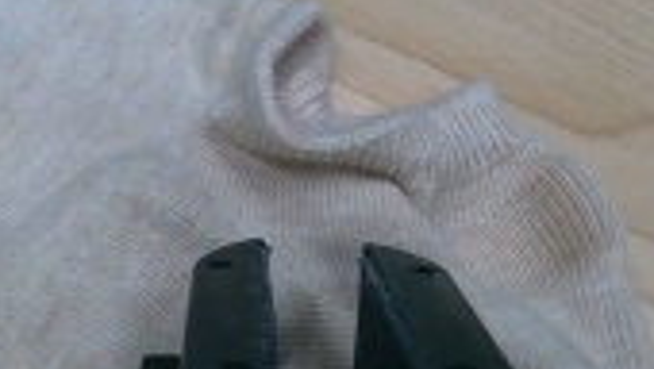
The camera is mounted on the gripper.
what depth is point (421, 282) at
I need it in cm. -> 8.8 cm
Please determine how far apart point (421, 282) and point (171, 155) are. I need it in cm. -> 4.0 cm
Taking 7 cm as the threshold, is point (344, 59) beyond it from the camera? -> yes
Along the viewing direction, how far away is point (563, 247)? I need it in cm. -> 10.7 cm
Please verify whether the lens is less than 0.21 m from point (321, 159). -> yes
